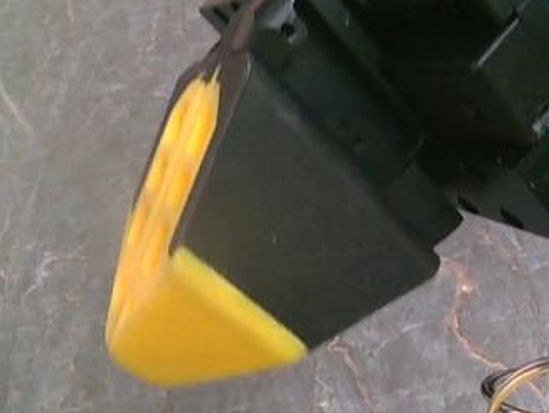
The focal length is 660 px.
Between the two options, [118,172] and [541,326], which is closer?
[541,326]

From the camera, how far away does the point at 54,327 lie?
15.46 inches

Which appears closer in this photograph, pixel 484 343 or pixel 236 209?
pixel 236 209

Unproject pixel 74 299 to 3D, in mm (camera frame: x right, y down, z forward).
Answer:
(-116, 55, 405)

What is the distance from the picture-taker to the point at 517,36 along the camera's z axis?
108 millimetres

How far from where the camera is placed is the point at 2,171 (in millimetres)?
505

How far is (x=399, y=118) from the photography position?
137 millimetres

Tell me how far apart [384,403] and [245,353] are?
0.690 ft

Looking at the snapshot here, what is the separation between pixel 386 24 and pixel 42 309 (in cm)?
32.9

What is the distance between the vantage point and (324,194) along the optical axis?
5.03 inches

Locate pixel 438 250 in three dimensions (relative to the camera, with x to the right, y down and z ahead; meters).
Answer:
(0.098, 0.026, 0.386)

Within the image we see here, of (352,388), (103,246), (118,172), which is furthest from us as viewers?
(118,172)

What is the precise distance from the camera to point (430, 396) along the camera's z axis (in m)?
0.319

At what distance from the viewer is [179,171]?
13.9 centimetres

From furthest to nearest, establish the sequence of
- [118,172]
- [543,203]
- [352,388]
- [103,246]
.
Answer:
[118,172]
[103,246]
[352,388]
[543,203]

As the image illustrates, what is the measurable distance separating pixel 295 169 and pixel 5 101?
50.0 centimetres

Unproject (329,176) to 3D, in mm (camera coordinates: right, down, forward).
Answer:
(11, -6, 127)

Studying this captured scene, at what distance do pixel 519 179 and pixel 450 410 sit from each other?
0.738 ft

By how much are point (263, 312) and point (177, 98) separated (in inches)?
2.30

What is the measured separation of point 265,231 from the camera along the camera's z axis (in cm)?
12.5

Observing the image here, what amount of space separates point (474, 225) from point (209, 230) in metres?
0.305

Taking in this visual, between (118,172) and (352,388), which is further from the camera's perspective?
(118,172)

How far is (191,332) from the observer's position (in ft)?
0.429
